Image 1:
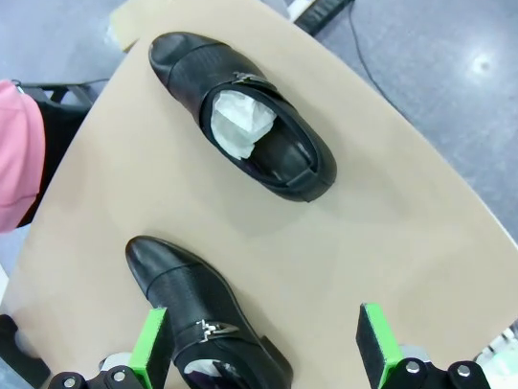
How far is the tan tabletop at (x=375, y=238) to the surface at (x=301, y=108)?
about 16.3 cm
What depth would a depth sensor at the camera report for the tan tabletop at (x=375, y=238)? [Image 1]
about 35.9 cm
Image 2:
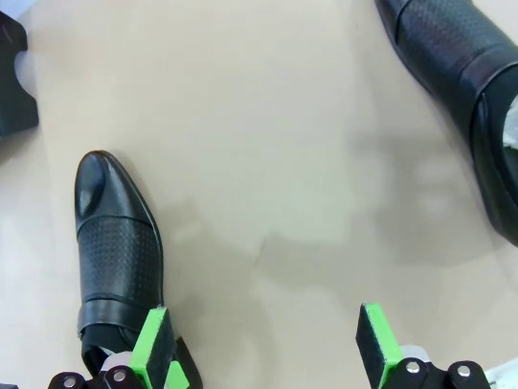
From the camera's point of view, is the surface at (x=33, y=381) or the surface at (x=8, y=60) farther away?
the surface at (x=33, y=381)
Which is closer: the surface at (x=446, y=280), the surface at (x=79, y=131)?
the surface at (x=446, y=280)
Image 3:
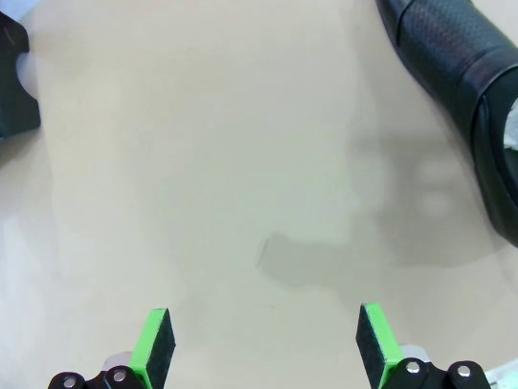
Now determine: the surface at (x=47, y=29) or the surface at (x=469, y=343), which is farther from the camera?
the surface at (x=47, y=29)
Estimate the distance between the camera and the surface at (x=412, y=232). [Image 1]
about 34.6 cm
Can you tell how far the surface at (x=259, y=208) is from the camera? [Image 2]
about 29.7 cm
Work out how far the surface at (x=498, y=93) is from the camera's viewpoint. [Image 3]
about 16.5 cm
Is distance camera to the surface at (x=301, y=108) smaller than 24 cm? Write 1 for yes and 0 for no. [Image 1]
0
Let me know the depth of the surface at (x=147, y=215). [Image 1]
about 44.0 cm
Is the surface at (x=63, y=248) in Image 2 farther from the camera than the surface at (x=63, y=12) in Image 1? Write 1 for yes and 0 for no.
0
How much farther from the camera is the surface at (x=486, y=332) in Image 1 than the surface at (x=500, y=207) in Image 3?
13.6 cm
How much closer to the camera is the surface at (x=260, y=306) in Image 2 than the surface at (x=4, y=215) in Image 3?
8.6 cm
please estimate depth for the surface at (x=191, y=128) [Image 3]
about 31.1 cm
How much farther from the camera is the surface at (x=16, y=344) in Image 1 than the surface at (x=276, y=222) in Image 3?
24.0 cm
